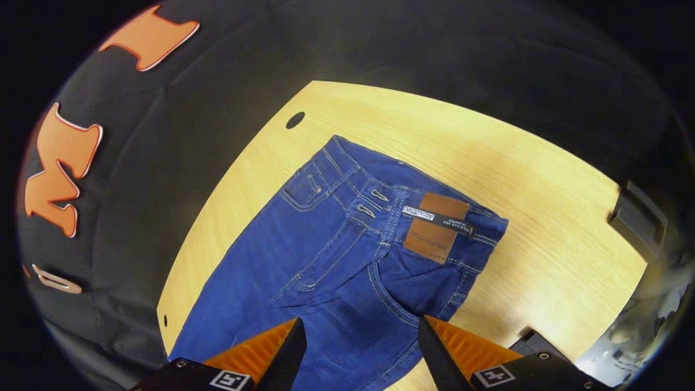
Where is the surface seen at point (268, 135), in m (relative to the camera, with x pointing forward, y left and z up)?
(0.591, 0.215, 0.193)

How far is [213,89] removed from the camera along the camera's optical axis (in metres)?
0.449

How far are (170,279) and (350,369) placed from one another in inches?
32.98

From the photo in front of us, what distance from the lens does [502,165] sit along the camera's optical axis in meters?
0.224

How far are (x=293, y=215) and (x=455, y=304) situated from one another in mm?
260

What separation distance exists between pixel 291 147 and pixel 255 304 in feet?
1.158

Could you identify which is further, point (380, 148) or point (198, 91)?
point (198, 91)

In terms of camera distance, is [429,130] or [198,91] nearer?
[429,130]

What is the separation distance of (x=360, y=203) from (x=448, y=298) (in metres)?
0.158

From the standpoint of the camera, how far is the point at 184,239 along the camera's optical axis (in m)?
0.643

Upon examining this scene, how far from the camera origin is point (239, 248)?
0.388 meters

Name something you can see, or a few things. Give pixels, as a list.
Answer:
- waist [396,197]

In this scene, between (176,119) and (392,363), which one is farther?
(176,119)

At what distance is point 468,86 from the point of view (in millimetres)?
646

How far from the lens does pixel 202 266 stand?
1.574 ft

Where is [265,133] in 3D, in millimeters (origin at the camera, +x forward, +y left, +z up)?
(609, 230, 205)

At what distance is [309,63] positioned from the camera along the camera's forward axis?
1.924 ft

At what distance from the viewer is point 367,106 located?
0.408 meters
